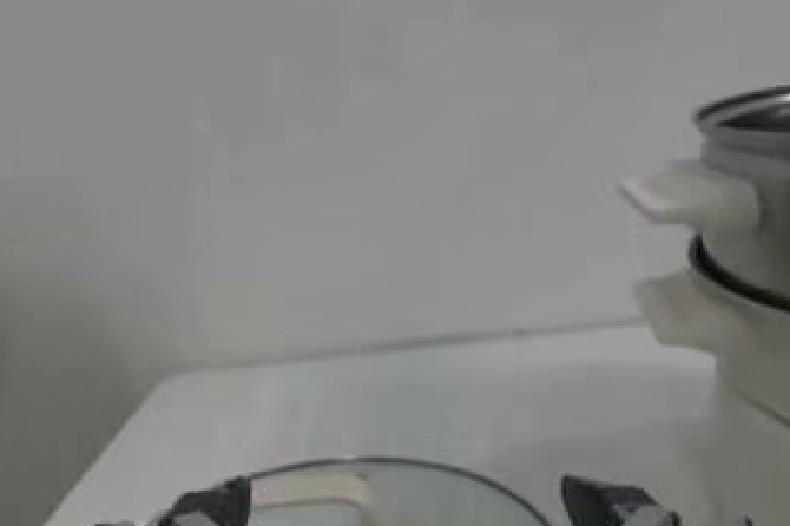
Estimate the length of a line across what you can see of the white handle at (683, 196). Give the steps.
True span ≈ 5.7 cm
Endpoints: (626, 196), (758, 196)
Span in the image = 758 - 626 = 132 px
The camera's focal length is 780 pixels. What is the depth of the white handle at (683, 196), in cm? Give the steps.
Distance from the camera = focal length * true span / span in the image = 780 * 5.7 / 132 = 33.7 cm
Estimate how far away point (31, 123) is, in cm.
70.7
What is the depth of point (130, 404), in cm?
78.7
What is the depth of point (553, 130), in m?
0.679
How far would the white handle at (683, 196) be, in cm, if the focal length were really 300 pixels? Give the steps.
Distance from the camera = focal length * true span / span in the image = 300 * 5.7 / 132 = 13.0 cm
